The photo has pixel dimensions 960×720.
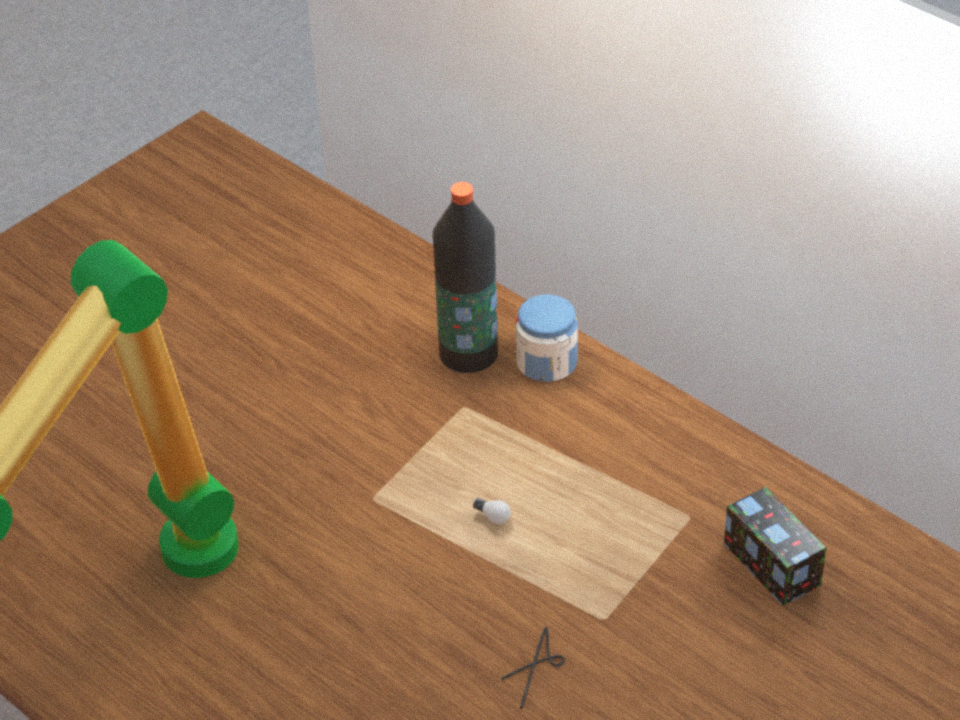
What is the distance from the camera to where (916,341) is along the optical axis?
9.718 ft

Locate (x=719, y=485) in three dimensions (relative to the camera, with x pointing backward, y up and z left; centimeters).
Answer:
(-282.0, -17.4, -33.1)

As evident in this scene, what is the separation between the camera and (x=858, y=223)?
2.914m

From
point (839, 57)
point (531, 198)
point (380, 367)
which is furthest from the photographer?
point (531, 198)

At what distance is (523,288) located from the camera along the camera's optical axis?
358.6 centimetres

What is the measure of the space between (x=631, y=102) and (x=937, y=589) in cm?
90.2

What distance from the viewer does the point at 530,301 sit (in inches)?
116.32

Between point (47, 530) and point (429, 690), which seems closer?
point (429, 690)

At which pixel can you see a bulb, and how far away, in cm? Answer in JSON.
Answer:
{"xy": [493, 510], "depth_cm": 275.8}

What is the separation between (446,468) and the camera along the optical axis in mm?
2856

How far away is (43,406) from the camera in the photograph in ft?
7.501

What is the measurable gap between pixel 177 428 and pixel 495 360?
620 millimetres

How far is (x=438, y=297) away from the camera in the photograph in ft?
9.591

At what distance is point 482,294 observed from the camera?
2897 millimetres

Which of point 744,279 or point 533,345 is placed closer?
point 533,345

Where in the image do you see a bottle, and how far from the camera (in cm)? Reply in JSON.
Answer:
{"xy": [465, 284], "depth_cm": 287.5}

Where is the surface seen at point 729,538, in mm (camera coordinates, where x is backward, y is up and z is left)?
(-2720, -238, -333)

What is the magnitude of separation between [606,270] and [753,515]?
810 mm

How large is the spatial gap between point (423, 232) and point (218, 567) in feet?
3.754
